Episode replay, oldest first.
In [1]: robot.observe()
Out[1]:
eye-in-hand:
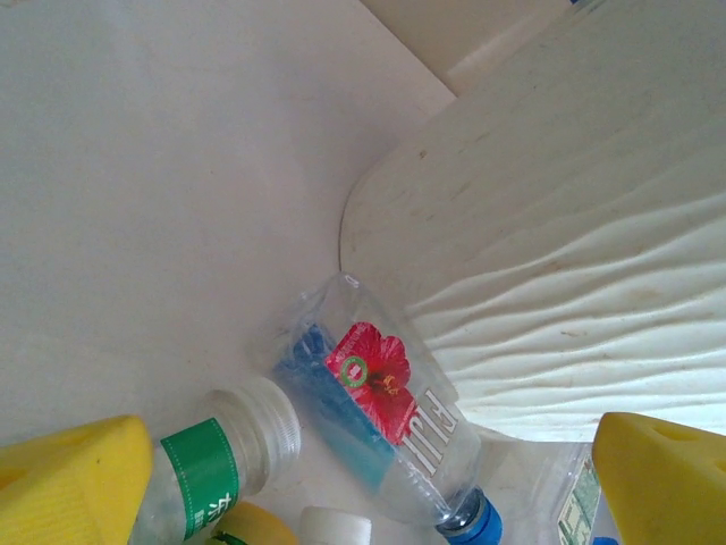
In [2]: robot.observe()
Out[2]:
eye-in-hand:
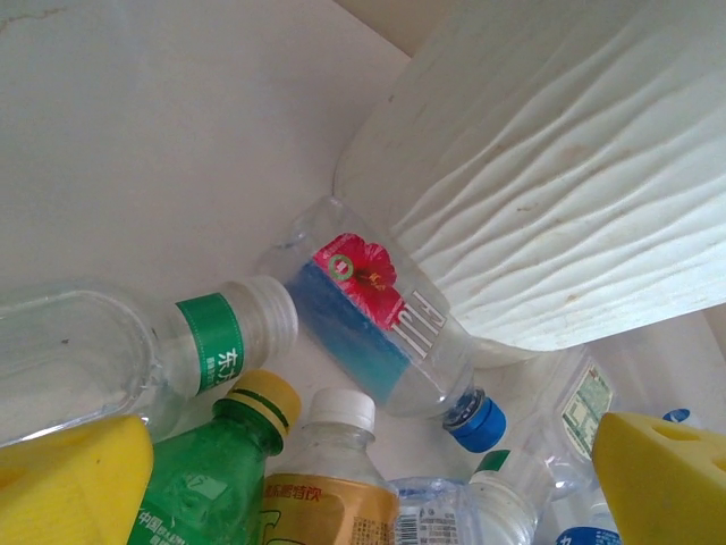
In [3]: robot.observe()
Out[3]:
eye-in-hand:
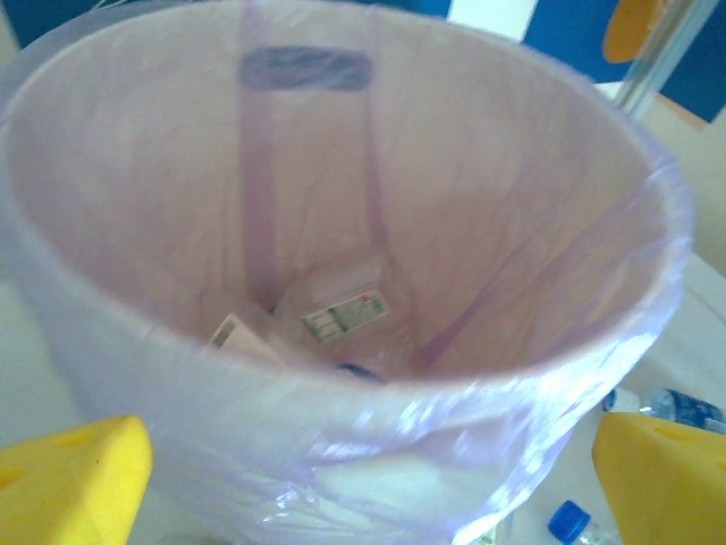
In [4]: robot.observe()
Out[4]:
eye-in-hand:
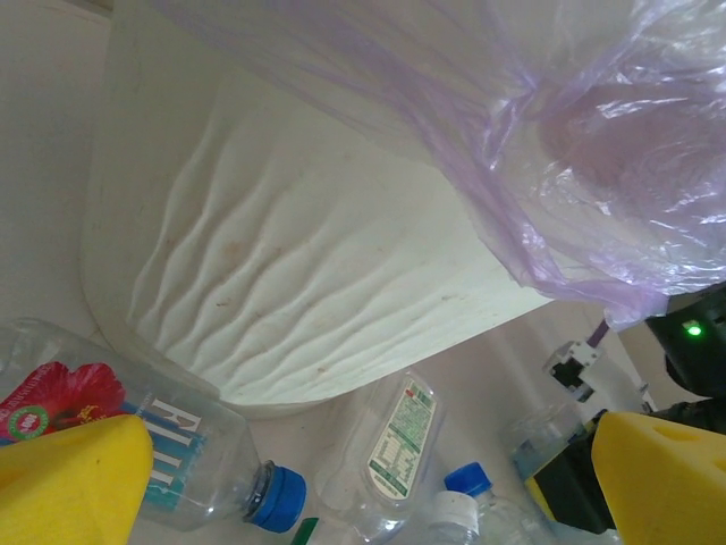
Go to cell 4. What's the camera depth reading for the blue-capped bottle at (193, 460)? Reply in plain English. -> The blue-capped bottle at (193, 460) has a depth from the camera of 20.1cm.
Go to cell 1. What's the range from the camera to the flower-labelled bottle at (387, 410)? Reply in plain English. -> The flower-labelled bottle at (387, 410) is at a depth of 19.3cm.
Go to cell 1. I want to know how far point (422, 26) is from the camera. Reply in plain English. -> Point (422, 26) lies at roughly 45.4cm from the camera.
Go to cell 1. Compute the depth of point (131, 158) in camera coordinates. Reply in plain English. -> The depth at point (131, 158) is 20.4cm.
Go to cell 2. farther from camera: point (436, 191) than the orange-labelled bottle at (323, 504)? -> Yes
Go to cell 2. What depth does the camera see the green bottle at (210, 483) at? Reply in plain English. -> The camera's distance to the green bottle at (210, 483) comes out to 14.0cm.
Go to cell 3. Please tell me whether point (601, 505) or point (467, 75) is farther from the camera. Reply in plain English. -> Measured from the camera, the farther of point (601, 505) and point (467, 75) is point (601, 505).
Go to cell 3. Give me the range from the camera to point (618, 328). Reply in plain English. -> The z-distance from the camera to point (618, 328) is 12.8cm.
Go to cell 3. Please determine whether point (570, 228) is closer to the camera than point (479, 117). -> Yes
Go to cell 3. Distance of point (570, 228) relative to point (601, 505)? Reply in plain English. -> As the crow flies, point (601, 505) to point (570, 228) is 29.3cm.
